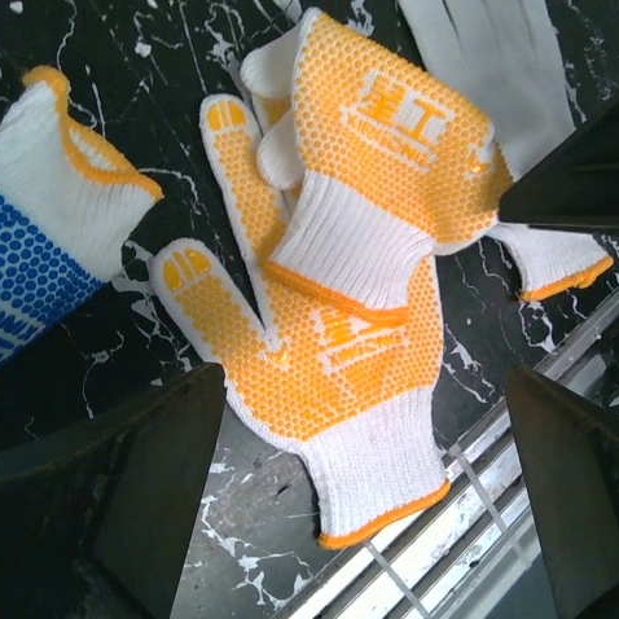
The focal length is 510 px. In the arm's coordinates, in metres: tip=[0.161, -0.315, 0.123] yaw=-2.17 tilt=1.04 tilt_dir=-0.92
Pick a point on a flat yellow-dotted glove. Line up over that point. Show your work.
Flat yellow-dotted glove: pixel (314, 373)
Where the gripper would land: (262, 369)
Offset right in the picture ≈ 0.025 m
Offset up in the picture ≈ -0.002 m
Picture right, in the arm's axes = (cos(yaw), sin(yaw)) = (cos(-2.17), sin(-2.17)) = (-0.564, -0.826)
Picture up, in the arm's axes = (-sin(yaw), cos(yaw)) = (0.826, -0.564)
Move = offset right × picture right + offset up × picture up = 0.025 × (-0.564, -0.826) + (-0.002) × (0.826, -0.564) = (-0.016, -0.020) m
Goal = tip + move = (0.161, -0.315) + (-0.016, -0.020) = (0.145, -0.335) m
Length of the move = √((-0.016)² + (-0.020)²) = 0.026 m
Already lined up (within 0.02 m)? 0.026 ≥ 0.02, so no
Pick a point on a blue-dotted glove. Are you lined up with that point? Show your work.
Blue-dotted glove: pixel (27, 257)
Where the gripper would land: (262, 369)
Offset right in the picture ≈ -0.093 m
Offset up in the picture ≈ 0.038 m
Picture right, in the arm's axes = (cos(yaw), sin(yaw)) = (cos(-2.17), sin(-2.17)) = (-0.564, -0.826)
Picture up, in the arm's axes = (-sin(yaw), cos(yaw)) = (0.826, -0.564)
Move = offset right × picture right + offset up × picture up = -0.093 × (-0.564, -0.826) + 0.038 × (0.826, -0.564) = (0.084, 0.055) m
Goal = tip + move = (0.161, -0.315) + (0.084, 0.055) = (0.245, -0.260) m
Length of the move = √(0.084² + 0.055²) = 0.100 m
Lined up (within 0.02 m)? 0.100 ≥ 0.02, so no
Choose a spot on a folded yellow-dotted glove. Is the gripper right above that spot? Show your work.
Folded yellow-dotted glove: pixel (377, 153)
Where the gripper would land: (262, 369)
Offset right in the picture ≈ 0.047 m
Offset up in the picture ≈ 0.106 m
Picture right, in the arm's axes = (cos(yaw), sin(yaw)) = (cos(-2.17), sin(-2.17)) = (-0.564, -0.826)
Picture up, in the arm's axes = (-sin(yaw), cos(yaw)) = (0.826, -0.564)
Move = offset right × picture right + offset up × picture up = 0.047 × (-0.564, -0.826) + 0.106 × (0.826, -0.564) = (0.061, -0.099) m
Goal = tip + move = (0.161, -0.315) + (0.061, -0.099) = (0.222, -0.414) m
Length of the move = √(0.061² + (-0.099)²) = 0.116 m
Lined up (within 0.02 m)? 0.116 ≥ 0.02, so no
